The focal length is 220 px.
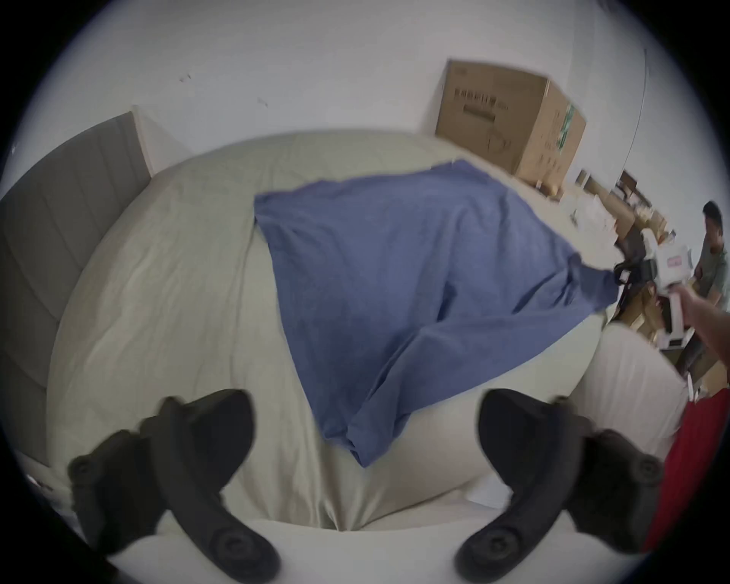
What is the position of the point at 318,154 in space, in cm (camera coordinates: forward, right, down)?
(51.8, -13.0, -38.8)

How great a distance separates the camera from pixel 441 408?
16.6 cm

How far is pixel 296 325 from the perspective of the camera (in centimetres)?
19.9

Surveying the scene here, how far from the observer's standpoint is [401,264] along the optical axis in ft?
0.86

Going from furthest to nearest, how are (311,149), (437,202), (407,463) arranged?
(311,149) > (437,202) > (407,463)

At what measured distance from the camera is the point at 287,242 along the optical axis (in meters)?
0.26

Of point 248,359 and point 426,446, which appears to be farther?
point 248,359

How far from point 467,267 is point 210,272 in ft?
1.11

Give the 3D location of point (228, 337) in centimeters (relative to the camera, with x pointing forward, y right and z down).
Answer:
(18.3, -13.5, 4.4)

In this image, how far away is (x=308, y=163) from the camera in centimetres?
46.3

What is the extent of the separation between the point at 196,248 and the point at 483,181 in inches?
24.99

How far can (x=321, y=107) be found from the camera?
0.73m

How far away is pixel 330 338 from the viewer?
0.19m

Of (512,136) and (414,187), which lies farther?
(512,136)

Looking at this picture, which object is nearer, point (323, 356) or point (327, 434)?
point (327, 434)

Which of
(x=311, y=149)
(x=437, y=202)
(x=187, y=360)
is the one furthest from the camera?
(x=311, y=149)

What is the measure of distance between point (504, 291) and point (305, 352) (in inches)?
10.00

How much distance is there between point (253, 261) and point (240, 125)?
0.89 metres

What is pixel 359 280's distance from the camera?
0.24 metres

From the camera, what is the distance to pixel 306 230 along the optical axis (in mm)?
276

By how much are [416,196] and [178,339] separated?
416 mm

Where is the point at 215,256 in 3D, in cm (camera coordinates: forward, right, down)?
(24.6, -20.4, -5.0)

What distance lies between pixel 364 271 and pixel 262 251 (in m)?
0.13
